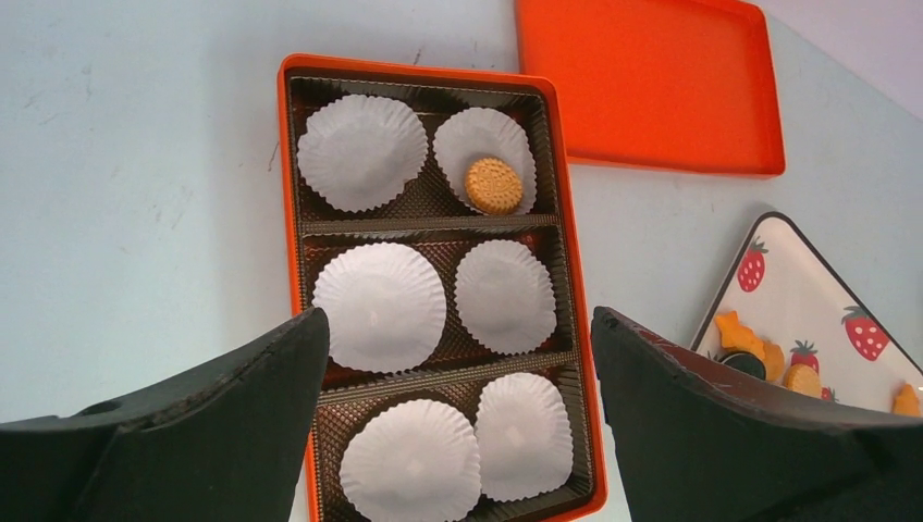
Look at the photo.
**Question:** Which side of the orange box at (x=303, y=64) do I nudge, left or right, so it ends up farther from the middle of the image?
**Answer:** Right.

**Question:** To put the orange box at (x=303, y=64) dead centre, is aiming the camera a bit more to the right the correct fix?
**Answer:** No.

